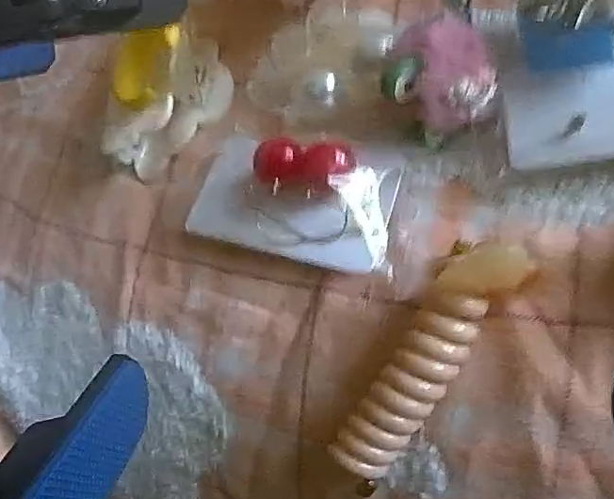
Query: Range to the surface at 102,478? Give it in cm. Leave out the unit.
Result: 9.7
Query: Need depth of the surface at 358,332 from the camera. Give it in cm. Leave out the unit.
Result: 16.9
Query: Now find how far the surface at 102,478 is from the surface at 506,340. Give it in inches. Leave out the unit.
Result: 4.2
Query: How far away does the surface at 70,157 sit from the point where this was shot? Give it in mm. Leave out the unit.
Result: 258
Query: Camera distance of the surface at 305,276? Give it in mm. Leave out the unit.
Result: 182
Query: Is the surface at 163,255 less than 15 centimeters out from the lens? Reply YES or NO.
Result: NO.
